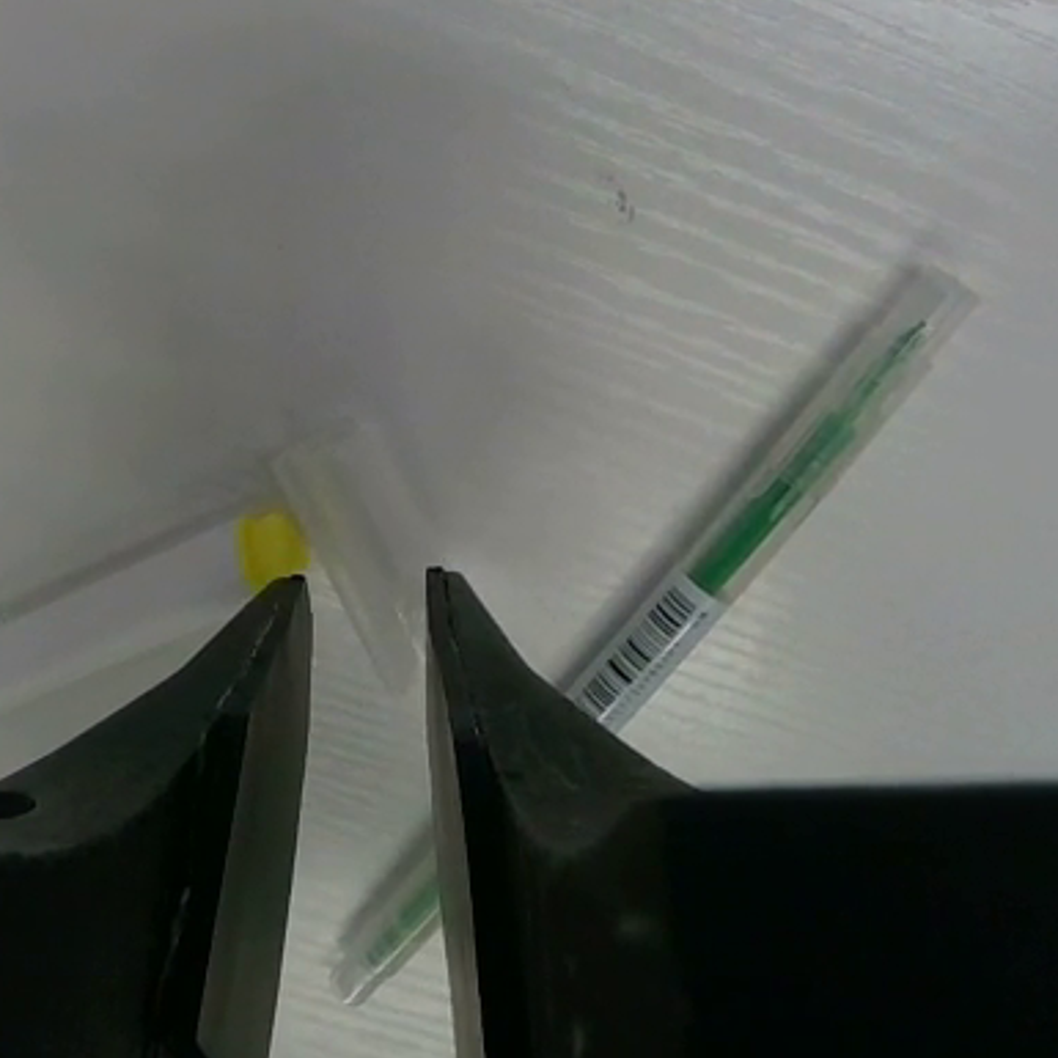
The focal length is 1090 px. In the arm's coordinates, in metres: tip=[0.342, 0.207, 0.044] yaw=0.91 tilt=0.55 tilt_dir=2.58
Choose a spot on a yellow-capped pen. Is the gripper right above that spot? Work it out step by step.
Yellow-capped pen: pixel (15, 671)
Going straight down, the gripper lands at: (376, 544)
Error right in the picture ≈ -0.058 m
Error up in the picture ≈ -0.023 m
Picture right, in the arm's axes = (cos(yaw), sin(yaw)) = (cos(0.91), sin(0.91)) = (0.614, 0.790)
Picture up, in the arm's axes = (-sin(yaw), cos(yaw)) = (-0.790, 0.614)
Move = error right × picture right + error up × picture up = -0.058 × (0.614, 0.790) + (-0.023) × (-0.790, 0.614) = (-0.017, -0.060) m
Target = tip + move = (0.342, 0.207) + (-0.017, -0.060) = (0.325, 0.147) m
Distance to move = √((-0.017)² + (-0.060)²) = 0.062 m
Lined up (within 0.02 m)? 0.062 ≥ 0.02, so no
